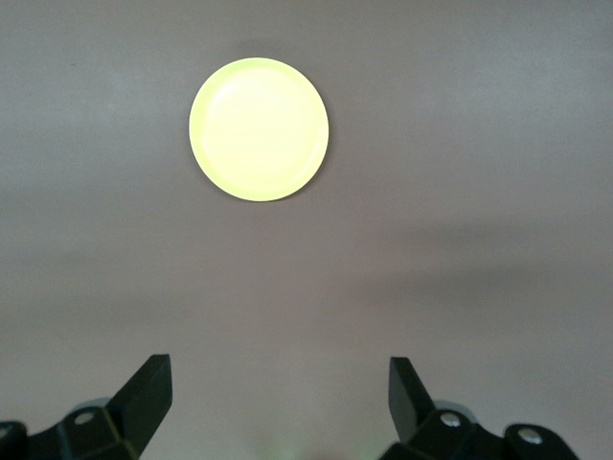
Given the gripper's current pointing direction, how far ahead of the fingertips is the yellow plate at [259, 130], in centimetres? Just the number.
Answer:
36.0
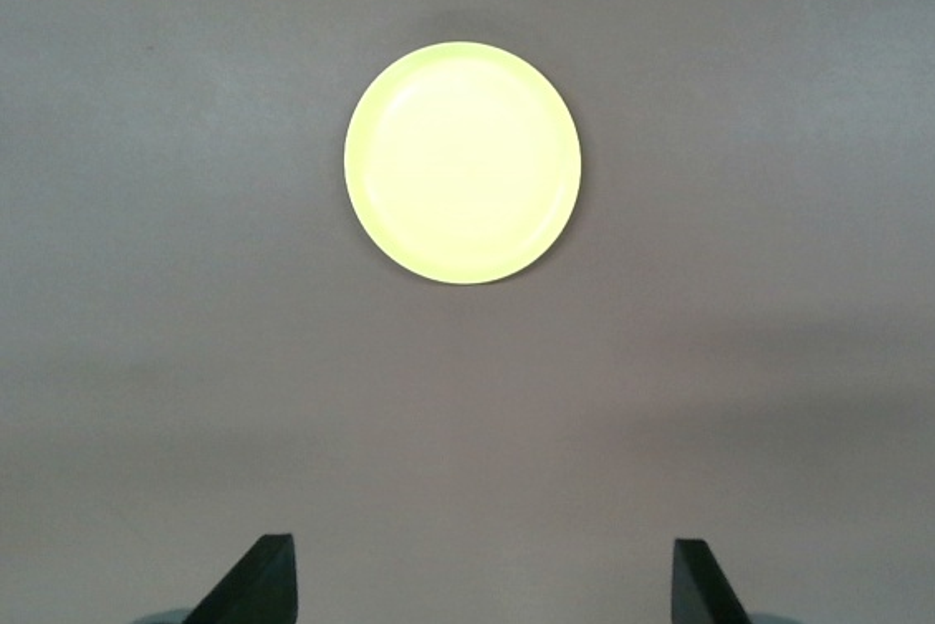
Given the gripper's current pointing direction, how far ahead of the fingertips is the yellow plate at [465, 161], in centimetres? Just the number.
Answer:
36.8
